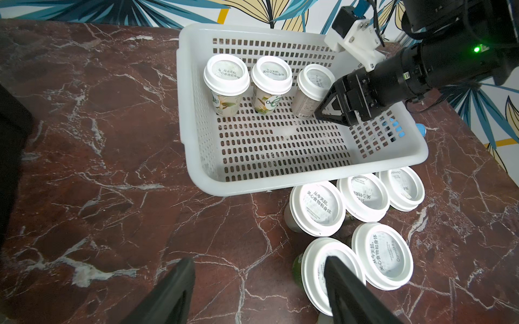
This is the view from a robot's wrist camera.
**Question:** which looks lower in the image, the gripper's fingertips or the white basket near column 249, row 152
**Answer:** The gripper's fingertips.

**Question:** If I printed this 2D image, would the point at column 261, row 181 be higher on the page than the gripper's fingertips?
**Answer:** Yes.

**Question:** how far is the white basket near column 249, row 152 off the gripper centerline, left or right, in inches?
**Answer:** Left by 0.6 inches.

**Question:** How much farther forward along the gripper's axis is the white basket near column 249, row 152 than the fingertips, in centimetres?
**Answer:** 23.2 centimetres.

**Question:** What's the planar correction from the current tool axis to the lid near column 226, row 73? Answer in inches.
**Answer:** Left by 2.1 inches / up by 2.9 inches.

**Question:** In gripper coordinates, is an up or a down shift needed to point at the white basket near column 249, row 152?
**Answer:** Down.

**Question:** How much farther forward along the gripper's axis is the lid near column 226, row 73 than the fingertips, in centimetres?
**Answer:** 26.5 centimetres.

